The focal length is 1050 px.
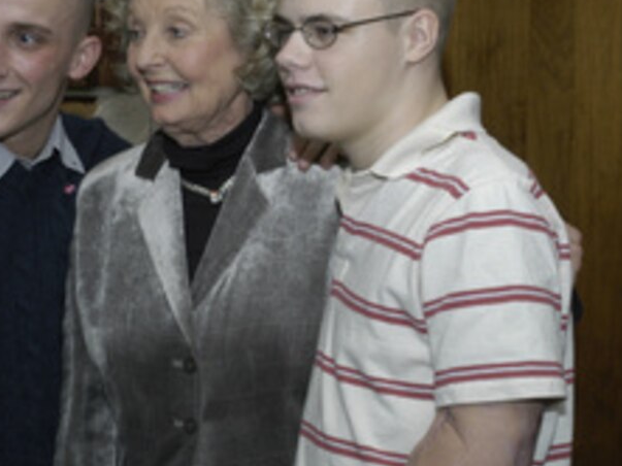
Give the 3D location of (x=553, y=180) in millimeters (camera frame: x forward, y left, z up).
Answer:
(2723, -620, 134)

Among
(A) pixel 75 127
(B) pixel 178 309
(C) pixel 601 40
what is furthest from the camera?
(C) pixel 601 40

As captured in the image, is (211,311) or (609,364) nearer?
(211,311)

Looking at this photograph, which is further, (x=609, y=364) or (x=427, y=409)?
(x=609, y=364)

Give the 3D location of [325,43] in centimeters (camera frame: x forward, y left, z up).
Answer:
(132, -2, 24)

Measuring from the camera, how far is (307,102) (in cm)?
136

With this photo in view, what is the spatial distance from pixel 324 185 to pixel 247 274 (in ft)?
0.66

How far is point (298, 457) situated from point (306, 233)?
0.39 m

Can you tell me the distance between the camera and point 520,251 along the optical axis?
3.64 feet

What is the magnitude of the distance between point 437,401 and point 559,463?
298 mm

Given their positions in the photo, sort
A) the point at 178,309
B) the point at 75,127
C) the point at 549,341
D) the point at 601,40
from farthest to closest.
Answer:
the point at 601,40 → the point at 75,127 → the point at 178,309 → the point at 549,341

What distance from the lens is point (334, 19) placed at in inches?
51.6

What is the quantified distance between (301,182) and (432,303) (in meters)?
0.59

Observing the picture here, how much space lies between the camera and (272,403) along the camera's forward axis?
162 cm

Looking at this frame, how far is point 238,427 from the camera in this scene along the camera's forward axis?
1605 mm

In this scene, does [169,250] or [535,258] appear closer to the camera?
[535,258]

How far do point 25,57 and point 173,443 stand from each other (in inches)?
26.1

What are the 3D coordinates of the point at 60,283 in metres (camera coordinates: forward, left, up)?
(1.72, 0.41, -0.08)

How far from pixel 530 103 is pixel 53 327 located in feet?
4.98

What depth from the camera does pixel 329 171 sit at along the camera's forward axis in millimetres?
1697

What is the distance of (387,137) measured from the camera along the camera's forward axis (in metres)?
1.35

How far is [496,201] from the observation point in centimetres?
114

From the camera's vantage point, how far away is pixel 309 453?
4.44 ft
